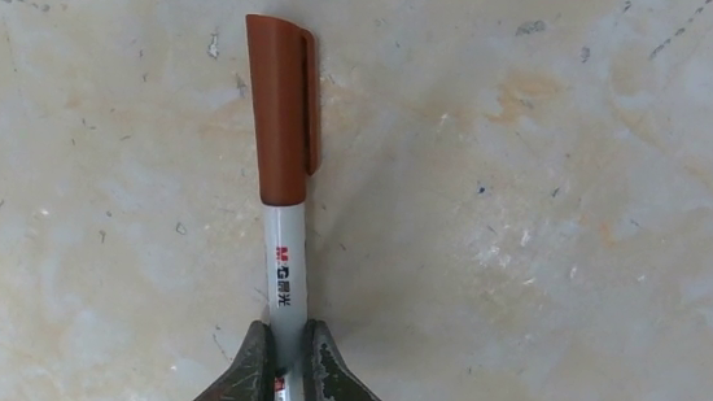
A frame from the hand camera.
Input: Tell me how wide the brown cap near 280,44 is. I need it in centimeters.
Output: I'd estimate 1.5 centimeters.
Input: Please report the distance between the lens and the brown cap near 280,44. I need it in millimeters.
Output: Roughly 122 millimeters.
